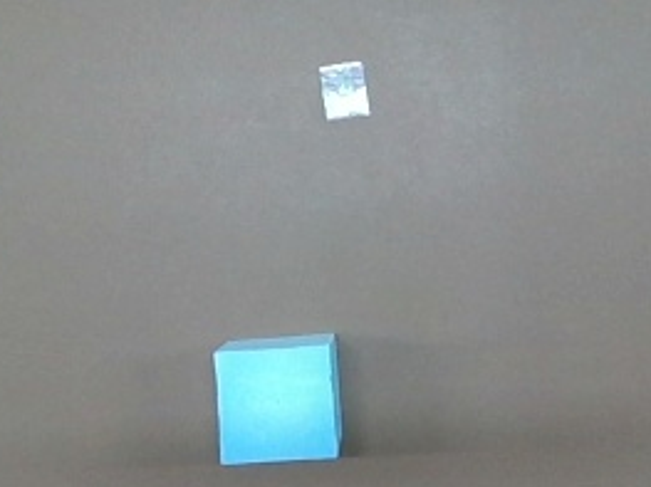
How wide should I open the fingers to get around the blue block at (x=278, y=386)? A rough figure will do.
62 mm
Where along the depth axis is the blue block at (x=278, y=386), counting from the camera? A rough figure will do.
490 mm
